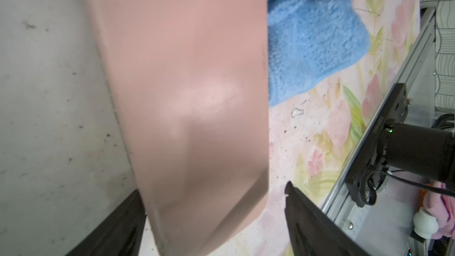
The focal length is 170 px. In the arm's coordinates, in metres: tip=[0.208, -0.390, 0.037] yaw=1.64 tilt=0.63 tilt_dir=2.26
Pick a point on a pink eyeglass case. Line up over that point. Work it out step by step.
Pink eyeglass case: pixel (182, 60)
Where the gripper would land: (199, 179)
Offset right in the image ≈ -0.023 m
Offset up in the image ≈ 0.068 m
Image right, in the arm's axes = (cos(yaw), sin(yaw)) = (cos(1.64), sin(1.64)) = (-0.069, 0.998)
Image up, in the arm's axes = (-sin(yaw), cos(yaw)) = (-0.998, -0.069)
Move = offset right * image right + offset up * image up = -0.023 * (-0.069, 0.998) + 0.068 * (-0.998, -0.069) = (-0.066, -0.028) m
Target = tip + move = (0.208, -0.390) + (-0.066, -0.028) = (0.142, -0.418) m
Length of the move = sqrt((-0.066)^2 + (-0.028)^2) = 0.072 m
Lined up before the move (within 0.02 m)? 0.072 >= 0.02, so no
